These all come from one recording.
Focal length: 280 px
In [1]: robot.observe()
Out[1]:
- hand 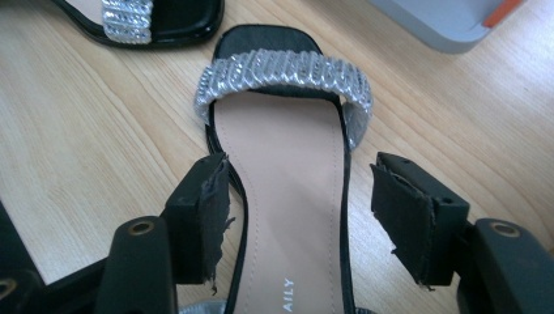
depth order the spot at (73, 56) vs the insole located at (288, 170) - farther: The spot at (73, 56)
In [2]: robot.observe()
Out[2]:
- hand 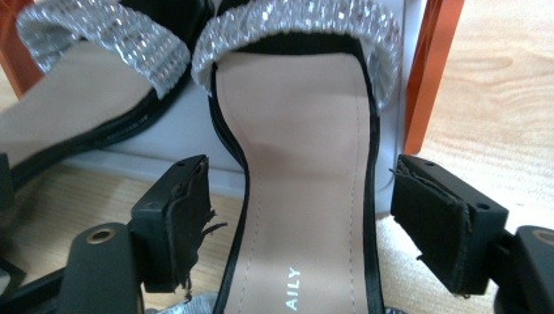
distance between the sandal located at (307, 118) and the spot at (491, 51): 4.6 in
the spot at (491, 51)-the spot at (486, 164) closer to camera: The spot at (486, 164)
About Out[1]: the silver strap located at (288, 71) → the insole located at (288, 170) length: 2.1 in
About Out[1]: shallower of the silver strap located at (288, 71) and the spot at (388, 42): The silver strap located at (288, 71)
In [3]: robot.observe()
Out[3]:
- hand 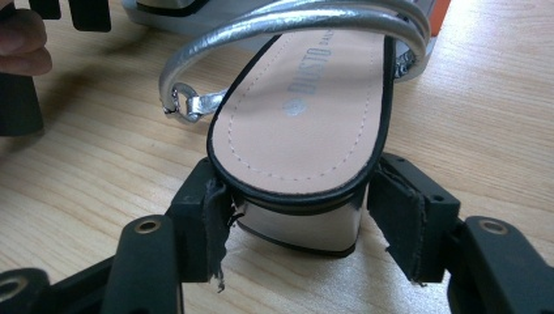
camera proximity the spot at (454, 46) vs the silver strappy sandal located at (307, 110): The silver strappy sandal located at (307, 110)
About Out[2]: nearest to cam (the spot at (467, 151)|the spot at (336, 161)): The spot at (336, 161)
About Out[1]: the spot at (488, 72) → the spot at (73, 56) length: 11.9 in
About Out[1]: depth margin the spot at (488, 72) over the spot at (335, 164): 1.6 in
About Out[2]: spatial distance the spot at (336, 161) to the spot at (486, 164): 3.1 in
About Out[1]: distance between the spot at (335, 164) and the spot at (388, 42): 4.5 in
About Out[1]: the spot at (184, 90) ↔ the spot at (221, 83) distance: 2.0 in
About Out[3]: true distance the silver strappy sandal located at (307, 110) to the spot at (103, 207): 4.5 in
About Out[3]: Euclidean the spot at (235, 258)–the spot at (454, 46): 6.8 in
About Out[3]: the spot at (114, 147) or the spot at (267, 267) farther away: The spot at (114, 147)
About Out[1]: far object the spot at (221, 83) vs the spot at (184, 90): The spot at (184, 90)
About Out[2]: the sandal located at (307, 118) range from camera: 5.2 in
